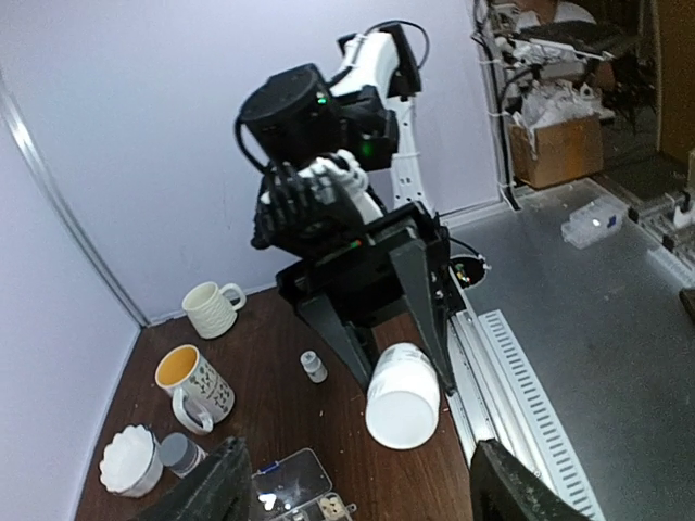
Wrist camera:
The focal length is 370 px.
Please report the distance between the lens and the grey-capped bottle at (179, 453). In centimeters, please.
Roughly 39.3cm
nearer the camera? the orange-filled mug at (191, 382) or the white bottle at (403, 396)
The white bottle
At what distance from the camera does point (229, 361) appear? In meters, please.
Roughly 0.670m
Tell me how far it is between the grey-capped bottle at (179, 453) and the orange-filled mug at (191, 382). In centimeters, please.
Roughly 12.2cm
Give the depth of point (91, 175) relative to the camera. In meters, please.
Roughly 0.683m
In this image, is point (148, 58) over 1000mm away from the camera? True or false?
False
